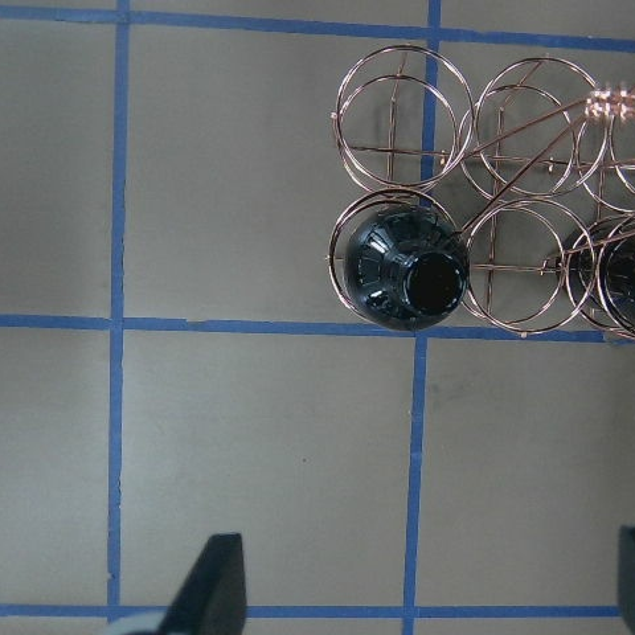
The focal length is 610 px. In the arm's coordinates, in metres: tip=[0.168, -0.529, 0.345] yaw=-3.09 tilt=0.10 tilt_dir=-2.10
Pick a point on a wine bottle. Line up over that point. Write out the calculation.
Wine bottle: pixel (406, 263)
Where the gripper would land: (374, 385)
Error right in the picture: about 0.004 m
Error up in the picture: about 0.080 m
Picture right, in the arm's axes = (cos(yaw), sin(yaw)) = (cos(-3.09), sin(-3.09)) = (-0.999, -0.052)
Picture up, in the arm's axes = (-sin(yaw), cos(yaw)) = (0.052, -0.999)
Move = error right * picture right + error up * picture up = 0.004 * (-0.999, -0.052) + 0.080 * (0.052, -0.999) = (0.000, -0.080) m
Goal = tip + move = (0.168, -0.529) + (0.000, -0.080) = (0.168, -0.609) m
Distance to move = sqrt(0.000^2 + (-0.080)^2) = 0.080 m
Lined up before the move (within 0.02 m)? 0.080 >= 0.02, so no
